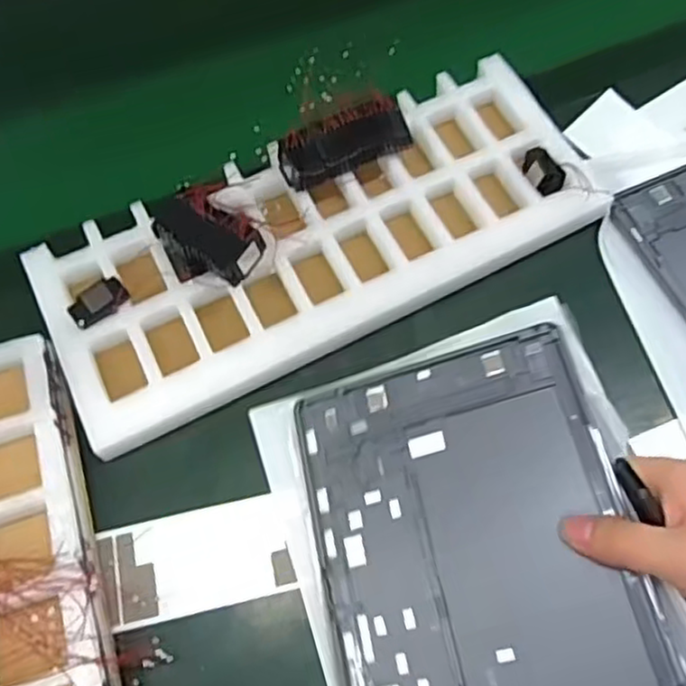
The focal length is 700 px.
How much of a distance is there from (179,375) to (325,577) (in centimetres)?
15.0

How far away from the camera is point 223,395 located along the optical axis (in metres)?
0.44

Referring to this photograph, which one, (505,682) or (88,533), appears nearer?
(505,682)

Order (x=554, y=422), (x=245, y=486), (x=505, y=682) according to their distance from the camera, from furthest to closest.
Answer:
(x=245, y=486), (x=554, y=422), (x=505, y=682)

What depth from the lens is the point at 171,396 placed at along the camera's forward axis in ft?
1.42

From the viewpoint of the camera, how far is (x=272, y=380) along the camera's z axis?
0.45m

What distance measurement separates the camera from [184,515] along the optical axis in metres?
0.42

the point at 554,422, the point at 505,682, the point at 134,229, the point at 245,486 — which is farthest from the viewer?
the point at 134,229

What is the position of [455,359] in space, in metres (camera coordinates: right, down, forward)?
(0.068, 0.010, 0.421)

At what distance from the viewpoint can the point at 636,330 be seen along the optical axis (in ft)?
1.51

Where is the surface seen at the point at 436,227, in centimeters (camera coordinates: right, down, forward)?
(6.3, -7.8, 47.5)

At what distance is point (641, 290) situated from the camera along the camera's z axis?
1.539 feet

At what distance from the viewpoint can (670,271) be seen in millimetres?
471

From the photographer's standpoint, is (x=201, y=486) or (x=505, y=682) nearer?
(x=505, y=682)

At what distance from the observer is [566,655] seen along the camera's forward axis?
34.8 cm

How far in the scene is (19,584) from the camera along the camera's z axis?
14.59 inches

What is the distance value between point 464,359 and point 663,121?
270mm

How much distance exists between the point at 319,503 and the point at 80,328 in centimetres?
18.5

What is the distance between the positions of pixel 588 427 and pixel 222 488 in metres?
0.21

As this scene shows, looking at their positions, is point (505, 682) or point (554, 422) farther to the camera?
point (554, 422)

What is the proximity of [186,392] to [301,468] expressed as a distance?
0.09 meters

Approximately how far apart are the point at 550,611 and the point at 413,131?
329 mm

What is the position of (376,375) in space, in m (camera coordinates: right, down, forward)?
(0.021, 0.020, 0.432)
